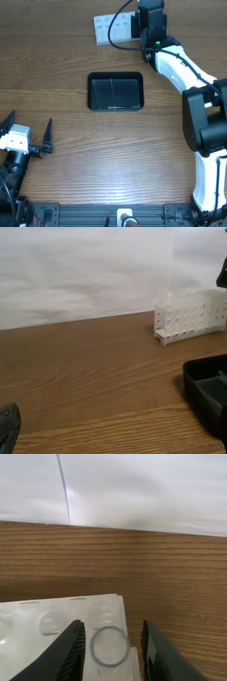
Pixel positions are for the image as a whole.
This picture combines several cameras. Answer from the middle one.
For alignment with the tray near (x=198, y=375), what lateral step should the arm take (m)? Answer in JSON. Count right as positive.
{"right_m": 0.127}
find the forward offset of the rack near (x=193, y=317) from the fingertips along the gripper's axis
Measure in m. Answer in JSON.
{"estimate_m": 0.393}
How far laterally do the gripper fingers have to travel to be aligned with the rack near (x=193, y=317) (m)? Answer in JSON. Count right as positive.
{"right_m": 0.152}
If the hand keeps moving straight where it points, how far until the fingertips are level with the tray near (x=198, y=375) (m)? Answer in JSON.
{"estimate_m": 0.233}
